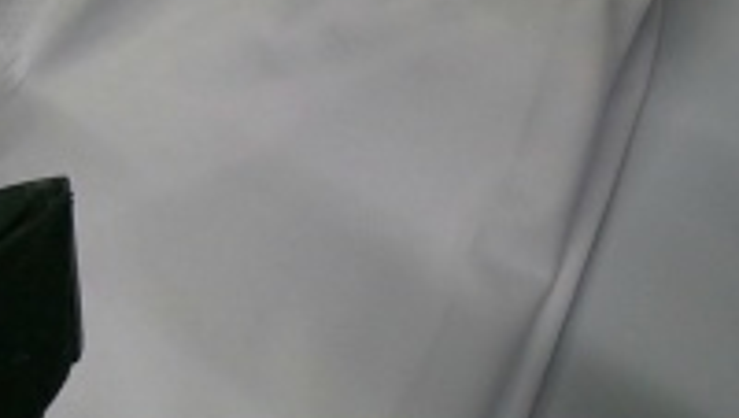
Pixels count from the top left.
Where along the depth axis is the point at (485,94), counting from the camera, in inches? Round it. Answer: 7 in
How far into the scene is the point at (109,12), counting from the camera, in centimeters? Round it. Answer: 19 cm
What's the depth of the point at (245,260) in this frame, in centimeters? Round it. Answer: 17 cm
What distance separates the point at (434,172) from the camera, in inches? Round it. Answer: 6 in
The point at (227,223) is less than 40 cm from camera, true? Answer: Yep
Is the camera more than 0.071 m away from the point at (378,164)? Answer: Yep
